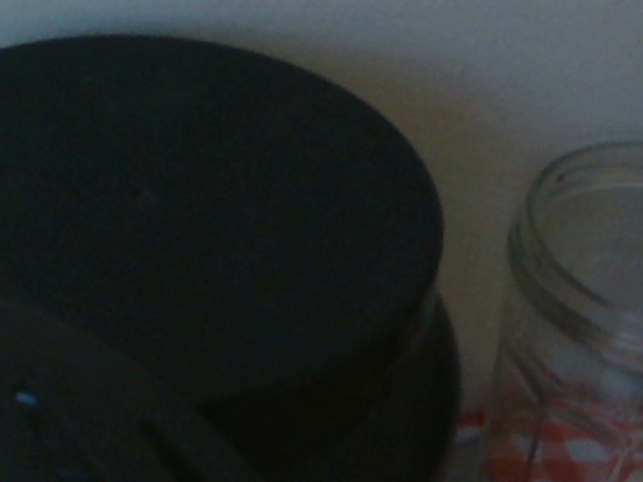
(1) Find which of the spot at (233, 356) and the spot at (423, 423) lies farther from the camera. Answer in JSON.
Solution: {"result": "spot at (423, 423)"}
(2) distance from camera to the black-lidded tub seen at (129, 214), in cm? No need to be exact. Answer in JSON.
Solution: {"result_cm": 26}
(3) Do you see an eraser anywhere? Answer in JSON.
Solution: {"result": false}
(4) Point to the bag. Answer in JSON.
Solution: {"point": null}
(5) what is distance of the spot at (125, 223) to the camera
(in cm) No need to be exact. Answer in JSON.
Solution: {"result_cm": 25}
